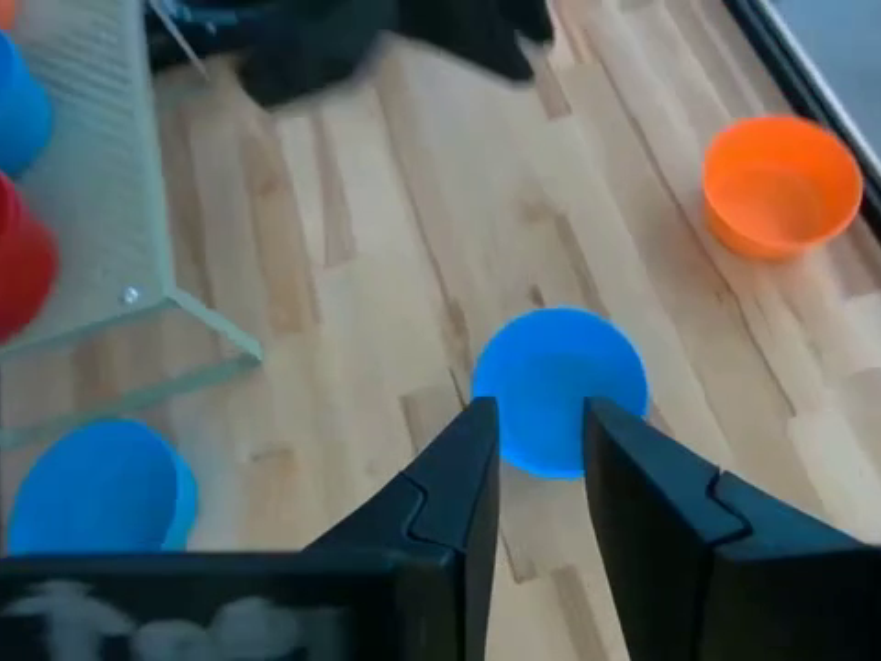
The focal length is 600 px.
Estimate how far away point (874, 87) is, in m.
1.533
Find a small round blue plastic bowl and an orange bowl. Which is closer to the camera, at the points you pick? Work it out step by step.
Small round blue plastic bowl: pixel (105, 502), depth ≈ 44.0 cm
Orange bowl: pixel (782, 175), depth ≈ 50.4 cm
Depths: 44.0 < 50.4
Closer to the camera: small round blue plastic bowl
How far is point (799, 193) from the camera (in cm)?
49.6
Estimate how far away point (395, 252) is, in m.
0.511
